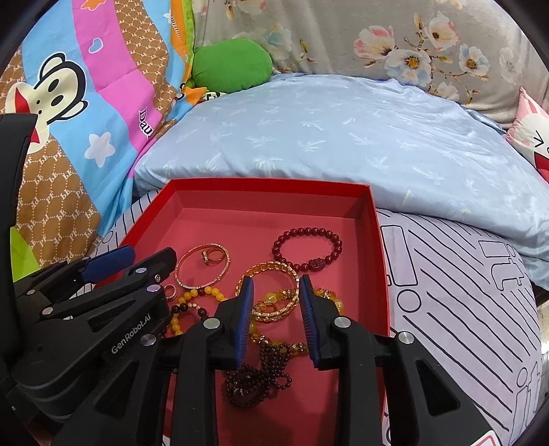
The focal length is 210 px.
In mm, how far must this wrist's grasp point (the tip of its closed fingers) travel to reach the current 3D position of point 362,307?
84

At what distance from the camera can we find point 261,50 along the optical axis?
68.4 cm

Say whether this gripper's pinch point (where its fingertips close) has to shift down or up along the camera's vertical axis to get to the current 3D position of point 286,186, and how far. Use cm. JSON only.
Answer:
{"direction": "up", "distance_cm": 8.4}

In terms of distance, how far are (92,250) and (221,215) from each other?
24.2 centimetres

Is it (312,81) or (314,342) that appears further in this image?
(312,81)

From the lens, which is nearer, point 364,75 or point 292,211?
point 292,211

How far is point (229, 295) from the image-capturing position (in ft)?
0.611

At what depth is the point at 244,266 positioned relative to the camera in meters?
0.208

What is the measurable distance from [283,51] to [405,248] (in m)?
0.959

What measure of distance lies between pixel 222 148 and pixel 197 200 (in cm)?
10.1

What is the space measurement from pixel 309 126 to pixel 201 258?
0.964 ft

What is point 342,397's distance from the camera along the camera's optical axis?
0.146ft

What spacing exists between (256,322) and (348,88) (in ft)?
2.542

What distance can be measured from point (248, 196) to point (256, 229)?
0.040 metres

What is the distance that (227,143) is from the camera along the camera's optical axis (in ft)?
1.054

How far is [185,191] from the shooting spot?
0.259m

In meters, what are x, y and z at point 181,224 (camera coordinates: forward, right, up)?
(0.258, -0.121, 0.008)

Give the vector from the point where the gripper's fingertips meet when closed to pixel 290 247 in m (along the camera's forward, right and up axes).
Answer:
(0.089, 0.014, 0.020)

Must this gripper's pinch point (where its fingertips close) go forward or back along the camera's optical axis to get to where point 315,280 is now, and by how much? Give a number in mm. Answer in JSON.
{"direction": "forward", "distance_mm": 60}

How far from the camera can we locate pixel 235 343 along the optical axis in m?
0.070

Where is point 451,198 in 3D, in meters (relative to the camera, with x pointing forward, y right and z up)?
(0.204, 0.230, 0.042)

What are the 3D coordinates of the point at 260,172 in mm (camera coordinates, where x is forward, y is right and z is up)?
(266, -19, 76)

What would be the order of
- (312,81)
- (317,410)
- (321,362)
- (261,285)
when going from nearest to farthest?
(321,362), (317,410), (261,285), (312,81)

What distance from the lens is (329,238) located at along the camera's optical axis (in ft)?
0.720

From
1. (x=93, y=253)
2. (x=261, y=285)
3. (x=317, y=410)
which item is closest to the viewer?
(x=317, y=410)

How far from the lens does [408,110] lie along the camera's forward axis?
45.5 centimetres

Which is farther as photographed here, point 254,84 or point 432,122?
point 254,84
